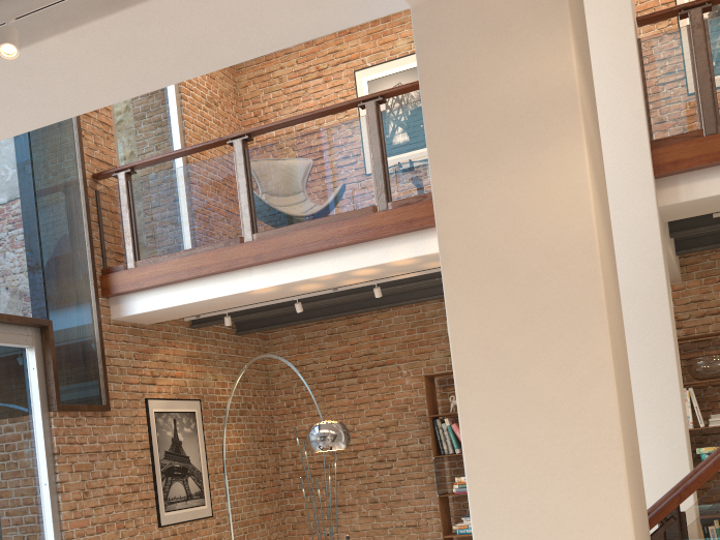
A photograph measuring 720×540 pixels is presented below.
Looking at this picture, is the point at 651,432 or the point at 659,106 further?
the point at 659,106

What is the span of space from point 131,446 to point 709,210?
4979 millimetres

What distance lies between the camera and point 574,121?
103 inches

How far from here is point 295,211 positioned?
7296 mm

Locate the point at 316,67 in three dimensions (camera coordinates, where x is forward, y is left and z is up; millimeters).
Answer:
(10748, 507, 2246)

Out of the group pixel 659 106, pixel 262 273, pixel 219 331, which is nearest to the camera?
pixel 659 106

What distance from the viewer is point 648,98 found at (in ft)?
21.0

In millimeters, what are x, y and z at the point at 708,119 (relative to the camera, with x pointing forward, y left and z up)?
(6204, -2253, 949)

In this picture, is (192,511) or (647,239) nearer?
(647,239)

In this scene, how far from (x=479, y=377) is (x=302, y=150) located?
496 cm

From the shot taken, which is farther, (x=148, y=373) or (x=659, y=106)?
(x=148, y=373)

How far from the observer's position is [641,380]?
600cm

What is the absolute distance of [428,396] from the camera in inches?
366

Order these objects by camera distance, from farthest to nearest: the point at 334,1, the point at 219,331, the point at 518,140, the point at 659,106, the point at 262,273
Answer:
the point at 219,331
the point at 262,273
the point at 659,106
the point at 334,1
the point at 518,140

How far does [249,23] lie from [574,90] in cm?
109

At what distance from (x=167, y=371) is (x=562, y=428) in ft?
21.2

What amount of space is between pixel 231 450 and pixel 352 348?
181 cm

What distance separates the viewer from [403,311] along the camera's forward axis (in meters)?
9.92

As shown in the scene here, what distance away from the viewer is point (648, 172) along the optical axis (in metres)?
6.20

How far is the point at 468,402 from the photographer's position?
103 inches

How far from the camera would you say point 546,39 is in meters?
2.69

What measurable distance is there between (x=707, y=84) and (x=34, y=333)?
16.8 feet

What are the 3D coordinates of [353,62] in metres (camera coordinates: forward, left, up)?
(10.58, 0.08, 2.26)
